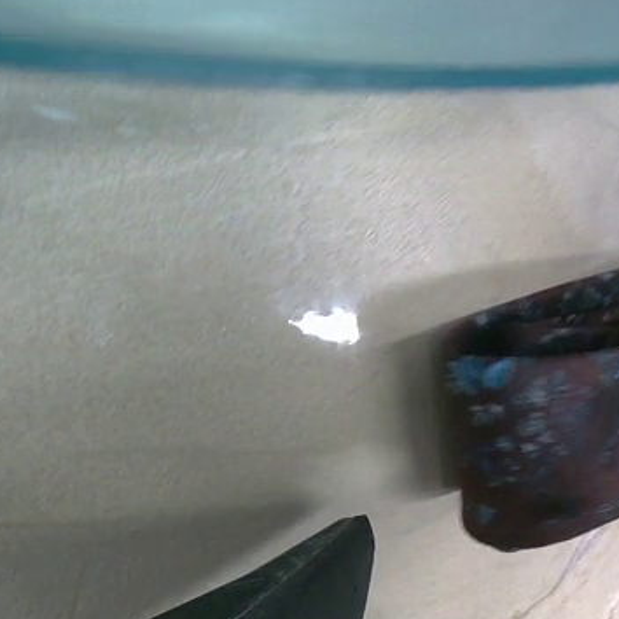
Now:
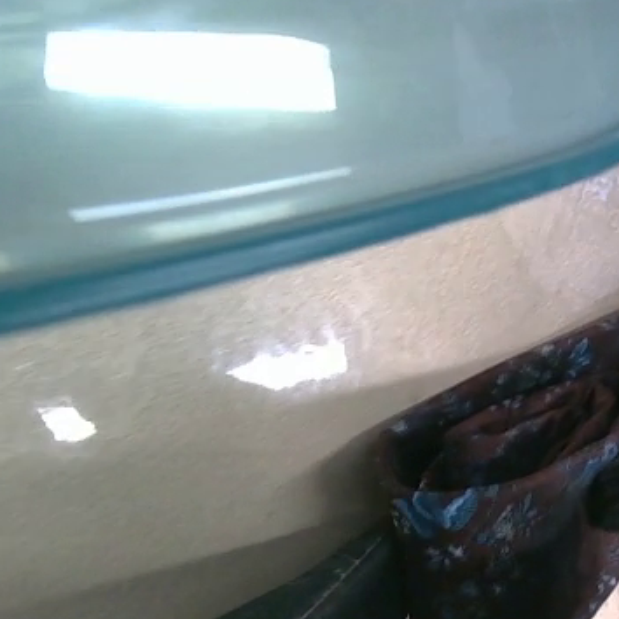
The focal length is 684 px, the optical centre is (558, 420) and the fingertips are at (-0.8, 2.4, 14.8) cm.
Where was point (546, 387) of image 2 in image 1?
[605, 309]
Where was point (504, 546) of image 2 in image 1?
[536, 410]
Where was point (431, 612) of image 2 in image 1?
[473, 462]
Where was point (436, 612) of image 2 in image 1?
[477, 462]
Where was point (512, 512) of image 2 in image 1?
[546, 382]
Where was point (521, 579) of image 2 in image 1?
[549, 444]
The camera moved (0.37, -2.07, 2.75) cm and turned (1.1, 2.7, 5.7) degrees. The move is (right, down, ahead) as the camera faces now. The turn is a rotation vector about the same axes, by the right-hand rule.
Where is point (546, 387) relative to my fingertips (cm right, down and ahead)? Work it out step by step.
In image 1: (605, 309)
Lens distortion: small
Corrected for the turn = (605, 309) rotated by (-1.1, -2.7, -5.7) degrees = (562, 320)
Shift in y = 320 - 387 = -67 px
Pixels from centre = 320 - 420 = -100 px
Depth = (focal length × move down - pixels from centre × move ahead) / shift = (684 × (-2.07) - (-100) × 2.75) / (-67) = (-1415.88 - (-275)) / (-67) = -1140.88 / (-67) = 17.0 cm
Right of the camera = (x - centre x) × depth / focal length = (546 - 558) × 17.0 / 684 = -0.3 cm
Down from the camera = (y - centre y) × depth / focal length = (387 - 420) × 17.0 / 684 = -0.8 cm
From the fingertips = (right, down, depth) - fingertips = (-0.3, -0.8, 17.0) - (-0.8, 2.4, 14.8) = (0.5, -3.2, 2.2) cm
Between the fingers? no
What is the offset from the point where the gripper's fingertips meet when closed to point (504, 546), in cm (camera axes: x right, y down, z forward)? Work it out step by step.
In image 1: (536, 410)
Lens distortion: small
Corrected for the turn = (536, 410) rotated by (-1.1, -2.7, -5.7) degrees = (503, 427)
Shift in y = 427 - 546 = -119 px
Pixels from centre = 427 - 420 = 7 px
Depth = (focal length × move down - pixels from centre × move ahead) / shift = (684 × (-2.07) - 7 × 2.75) / (-119) = (-1415.88 - 19.25) / (-119) = -1435.13 / (-119) = 12.1 cm
Right of the camera = (x - centre x) × depth / focal length = (504 - 558) × 12.1 / 684 = -1.0 cm
Down from the camera = (y - centre y) × depth / focal length = (546 - 420) × 12.1 / 684 = 2.2 cm
From the fingertips = (right, down, depth) - fingertips = (-1.0, 2.2, 12.1) - (-0.8, 2.4, 14.8) = (-0.2, -0.2, -2.7) cm
Between the fingers? no
